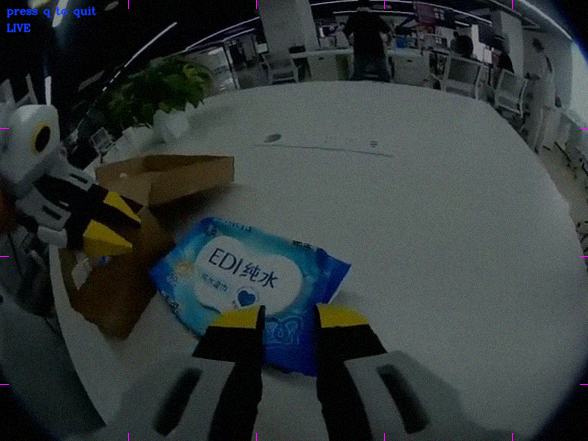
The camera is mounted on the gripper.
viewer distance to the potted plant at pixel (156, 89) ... 47 centimeters
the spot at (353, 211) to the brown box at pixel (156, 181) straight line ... 23 centimeters
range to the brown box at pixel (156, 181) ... 19 centimeters
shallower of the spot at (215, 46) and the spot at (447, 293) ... The spot at (447, 293)
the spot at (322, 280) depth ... 16 centimeters
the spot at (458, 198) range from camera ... 23 centimeters
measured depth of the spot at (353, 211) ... 26 centimeters
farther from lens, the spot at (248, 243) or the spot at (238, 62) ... The spot at (238, 62)
